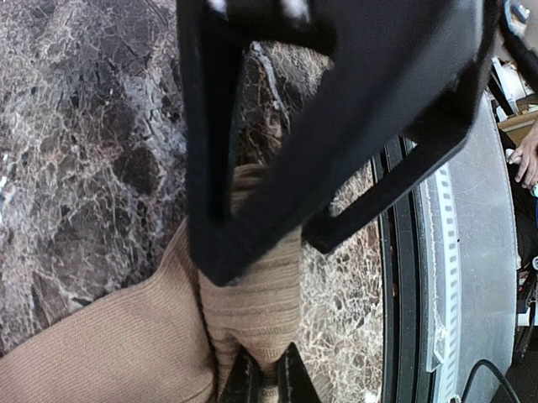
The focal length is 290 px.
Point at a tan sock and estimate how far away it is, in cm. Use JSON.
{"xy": [253, 315], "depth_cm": 8.2}
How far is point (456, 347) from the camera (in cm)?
19.9
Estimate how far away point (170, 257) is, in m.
0.09
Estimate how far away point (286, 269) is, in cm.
8.6
